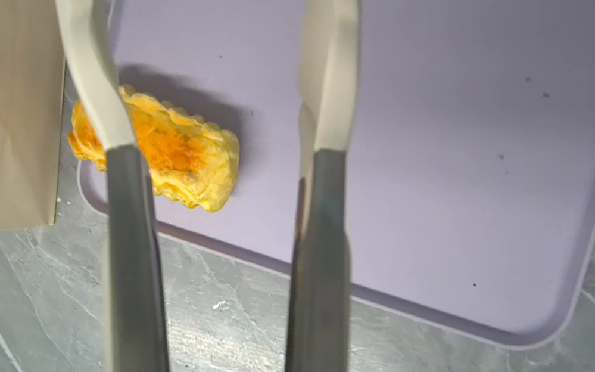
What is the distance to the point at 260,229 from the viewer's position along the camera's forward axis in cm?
31.8

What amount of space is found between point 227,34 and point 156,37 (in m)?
0.062

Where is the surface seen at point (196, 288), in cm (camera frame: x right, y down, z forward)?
(-8.5, 8.1, 32.4)

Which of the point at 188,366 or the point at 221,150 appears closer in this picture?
the point at 221,150

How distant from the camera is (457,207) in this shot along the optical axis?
306 millimetres

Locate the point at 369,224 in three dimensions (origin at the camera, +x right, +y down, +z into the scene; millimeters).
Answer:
(50, 27, 311)

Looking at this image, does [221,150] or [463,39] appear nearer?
[221,150]

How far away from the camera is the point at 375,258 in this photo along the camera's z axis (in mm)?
309

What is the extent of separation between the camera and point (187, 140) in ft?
0.922

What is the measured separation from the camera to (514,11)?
31.0cm

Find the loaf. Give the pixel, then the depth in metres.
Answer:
(185, 151), 0.281 metres

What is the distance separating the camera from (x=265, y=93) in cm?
32.1

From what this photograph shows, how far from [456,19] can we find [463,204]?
0.122 m

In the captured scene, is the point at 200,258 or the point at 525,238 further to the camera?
the point at 200,258

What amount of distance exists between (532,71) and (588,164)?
0.067m

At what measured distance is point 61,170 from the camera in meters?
0.341

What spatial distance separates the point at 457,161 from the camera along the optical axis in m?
0.307

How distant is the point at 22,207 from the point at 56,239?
0.051 meters
